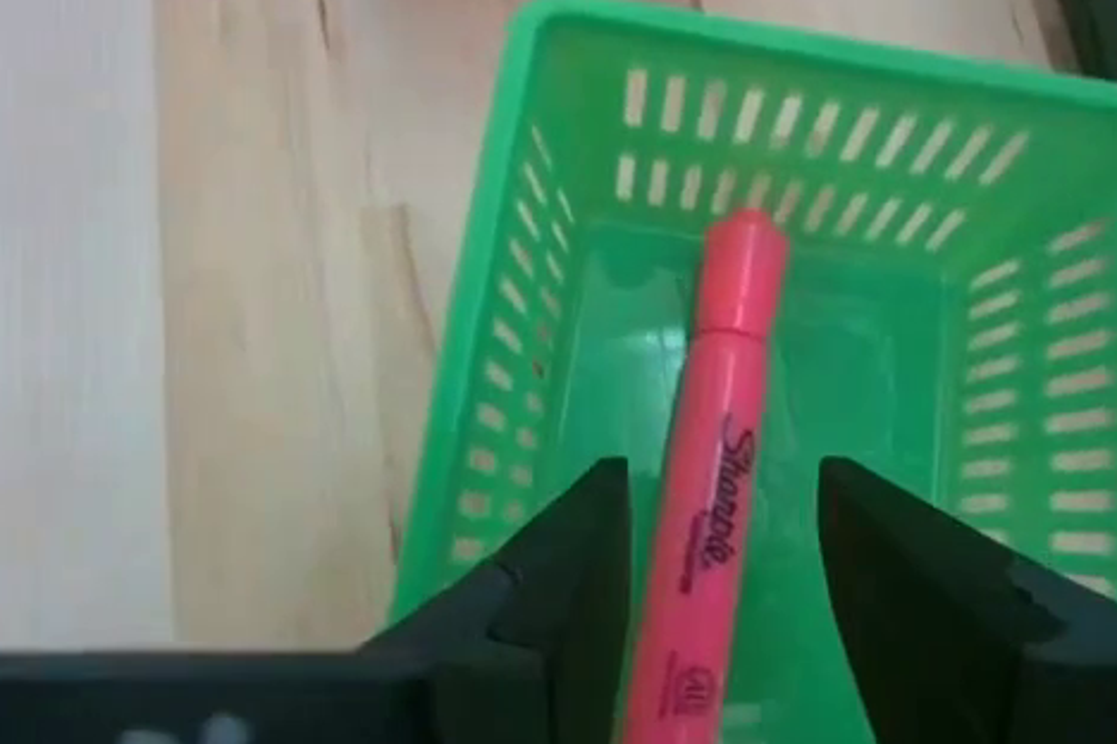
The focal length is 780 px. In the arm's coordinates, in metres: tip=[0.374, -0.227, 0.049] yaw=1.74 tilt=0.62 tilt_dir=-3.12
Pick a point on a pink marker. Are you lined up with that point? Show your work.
Pink marker: at (724, 370)
Spot straight below the gripper: (682, 499)
Error right in the image ≈ 0.008 m
Error up in the image ≈ 0.024 m
Image right, in the arm's axes = (cos(yaw), sin(yaw)) = (cos(1.74), sin(1.74)) = (-0.168, 0.986)
Image up, in the arm's axes = (-sin(yaw), cos(yaw)) = (-0.986, -0.168)
Move = error right × image right + error up × image up = 0.008 × (-0.168, 0.986) + 0.024 × (-0.986, -0.168) = (-0.025, 0.004) m
Goal = tip + move = (0.374, -0.227) + (-0.025, 0.004) = (0.349, -0.223) m
Length of the move = √((-0.025)² + 0.004²) = 0.025 m
Lined up (within 0.02 m)? 0.025 ≥ 0.02, so no
